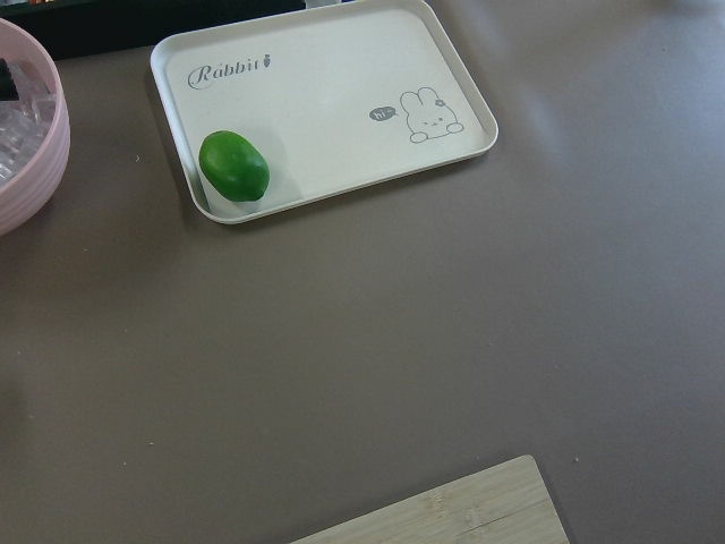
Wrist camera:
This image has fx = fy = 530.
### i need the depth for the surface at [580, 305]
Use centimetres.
47.5 centimetres

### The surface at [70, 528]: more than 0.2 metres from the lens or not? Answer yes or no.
Yes

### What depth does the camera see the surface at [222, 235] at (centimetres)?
46.3 centimetres

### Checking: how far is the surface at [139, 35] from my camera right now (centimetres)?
52.3 centimetres

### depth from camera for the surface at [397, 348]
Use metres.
0.441 metres

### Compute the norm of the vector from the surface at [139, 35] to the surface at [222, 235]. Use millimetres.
234 millimetres

